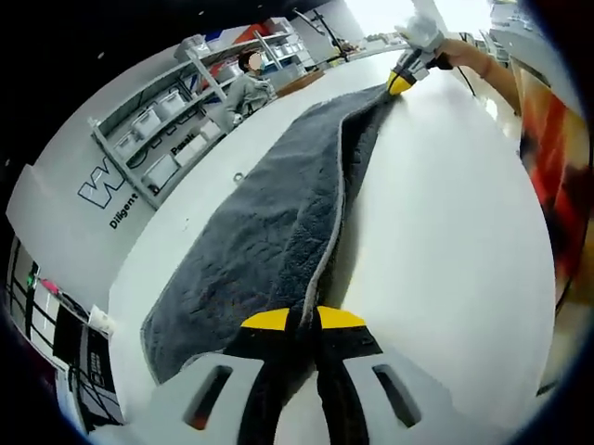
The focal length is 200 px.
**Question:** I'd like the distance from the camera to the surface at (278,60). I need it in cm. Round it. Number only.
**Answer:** 271

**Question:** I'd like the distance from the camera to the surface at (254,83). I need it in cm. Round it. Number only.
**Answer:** 139

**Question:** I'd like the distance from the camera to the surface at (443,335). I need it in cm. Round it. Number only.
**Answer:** 8

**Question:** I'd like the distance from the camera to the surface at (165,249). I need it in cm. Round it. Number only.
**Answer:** 38

